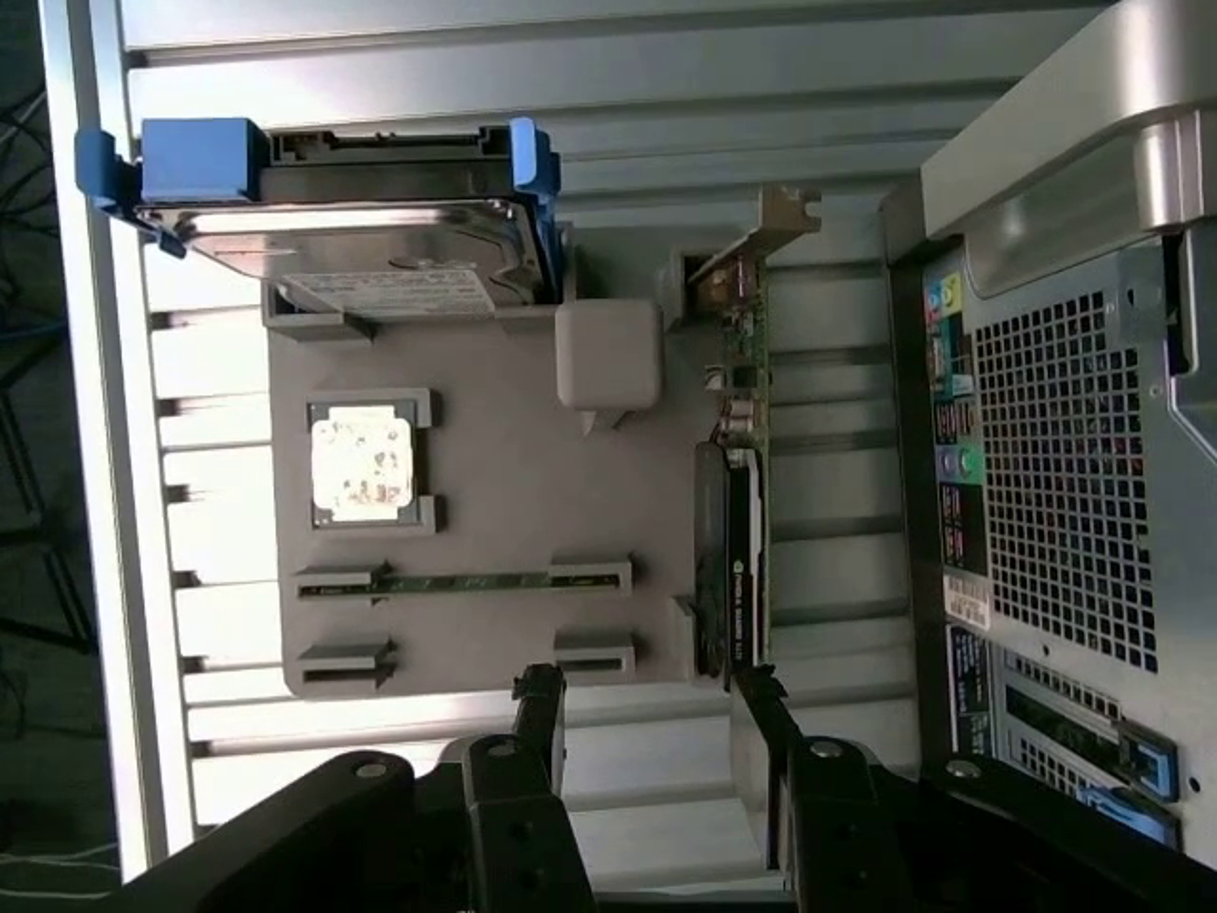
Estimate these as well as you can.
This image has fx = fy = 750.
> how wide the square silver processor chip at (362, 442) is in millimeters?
43 mm
